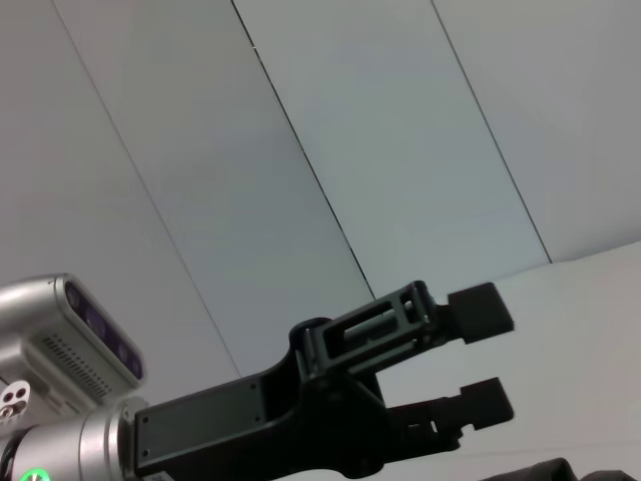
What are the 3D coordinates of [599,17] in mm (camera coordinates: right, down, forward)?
(396, -326, 888)

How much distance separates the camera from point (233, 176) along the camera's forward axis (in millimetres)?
1172

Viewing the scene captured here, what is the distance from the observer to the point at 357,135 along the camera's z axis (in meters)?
1.218

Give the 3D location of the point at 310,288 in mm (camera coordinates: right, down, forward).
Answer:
(-31, 93, 1225)

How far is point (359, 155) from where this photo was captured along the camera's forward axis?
1.232 meters

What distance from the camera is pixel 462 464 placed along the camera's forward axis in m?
0.552

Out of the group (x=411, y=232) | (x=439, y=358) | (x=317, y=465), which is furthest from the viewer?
(x=411, y=232)

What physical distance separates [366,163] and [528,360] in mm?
614

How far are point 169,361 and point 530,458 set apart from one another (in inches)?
24.90

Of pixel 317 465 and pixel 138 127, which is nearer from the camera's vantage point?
pixel 317 465

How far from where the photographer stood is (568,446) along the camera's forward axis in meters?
0.496

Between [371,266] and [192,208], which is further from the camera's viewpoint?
[371,266]

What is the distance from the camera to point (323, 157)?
50.71 inches

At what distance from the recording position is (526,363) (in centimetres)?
71.0

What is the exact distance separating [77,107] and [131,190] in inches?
6.12

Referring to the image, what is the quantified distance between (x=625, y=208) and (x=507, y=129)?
0.738 ft

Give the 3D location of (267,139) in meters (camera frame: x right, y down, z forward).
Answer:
(-0.121, -0.212, 1.256)

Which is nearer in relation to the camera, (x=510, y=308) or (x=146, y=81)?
(x=510, y=308)

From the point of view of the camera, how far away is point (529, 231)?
1.072m

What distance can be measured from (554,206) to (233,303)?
1.901ft

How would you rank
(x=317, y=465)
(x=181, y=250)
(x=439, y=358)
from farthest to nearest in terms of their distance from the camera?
1. (x=181, y=250)
2. (x=439, y=358)
3. (x=317, y=465)

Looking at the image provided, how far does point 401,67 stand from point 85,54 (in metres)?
0.546

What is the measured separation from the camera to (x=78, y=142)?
976 mm
